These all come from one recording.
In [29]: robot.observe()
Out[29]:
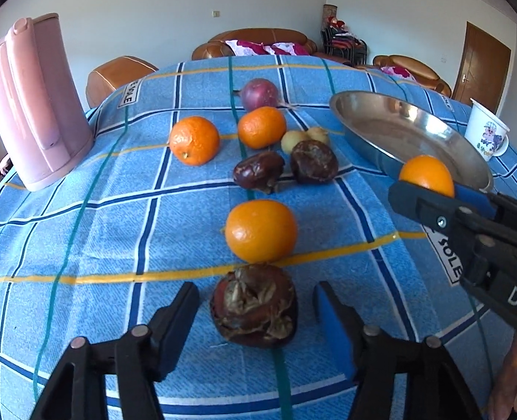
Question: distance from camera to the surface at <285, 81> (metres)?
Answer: 0.305

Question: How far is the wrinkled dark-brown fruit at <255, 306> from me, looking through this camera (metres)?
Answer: 0.092

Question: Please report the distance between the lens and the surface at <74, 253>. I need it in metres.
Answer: 0.133

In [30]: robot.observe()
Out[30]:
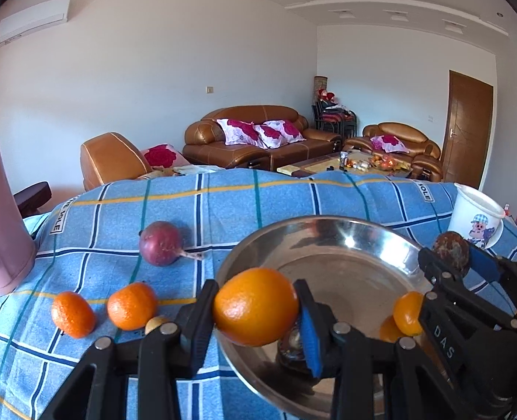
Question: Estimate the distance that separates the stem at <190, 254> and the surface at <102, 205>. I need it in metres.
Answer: 0.167

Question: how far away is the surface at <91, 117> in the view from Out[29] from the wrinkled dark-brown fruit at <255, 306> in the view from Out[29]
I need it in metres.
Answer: 0.430

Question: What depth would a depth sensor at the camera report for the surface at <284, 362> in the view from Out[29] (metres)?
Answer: 0.091

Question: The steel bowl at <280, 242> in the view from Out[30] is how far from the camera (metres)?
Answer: 0.249

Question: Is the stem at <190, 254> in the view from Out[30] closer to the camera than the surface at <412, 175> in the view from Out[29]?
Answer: No.

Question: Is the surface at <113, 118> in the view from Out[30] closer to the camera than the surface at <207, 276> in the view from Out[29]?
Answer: No.

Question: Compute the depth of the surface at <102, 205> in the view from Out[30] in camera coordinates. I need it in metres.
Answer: 0.274

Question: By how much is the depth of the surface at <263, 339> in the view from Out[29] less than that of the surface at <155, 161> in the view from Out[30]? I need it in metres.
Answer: 1.603

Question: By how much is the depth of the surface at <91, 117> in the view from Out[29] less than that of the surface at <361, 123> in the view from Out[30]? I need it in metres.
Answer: 3.366

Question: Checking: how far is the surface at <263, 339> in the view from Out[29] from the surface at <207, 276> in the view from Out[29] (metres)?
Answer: 0.056

